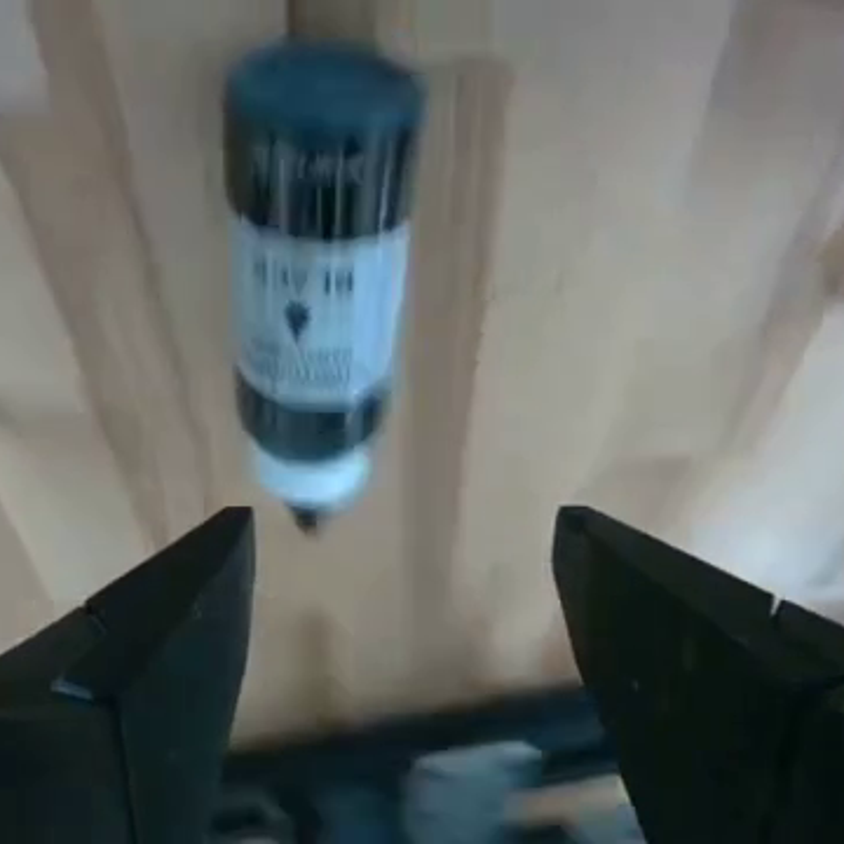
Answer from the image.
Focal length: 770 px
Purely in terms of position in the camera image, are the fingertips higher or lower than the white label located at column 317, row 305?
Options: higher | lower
lower
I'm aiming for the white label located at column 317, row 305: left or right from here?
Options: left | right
left
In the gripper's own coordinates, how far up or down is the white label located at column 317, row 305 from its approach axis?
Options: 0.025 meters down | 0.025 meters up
0.025 meters up
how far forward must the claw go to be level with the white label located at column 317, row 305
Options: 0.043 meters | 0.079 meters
0.043 meters
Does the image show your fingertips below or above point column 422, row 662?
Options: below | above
above
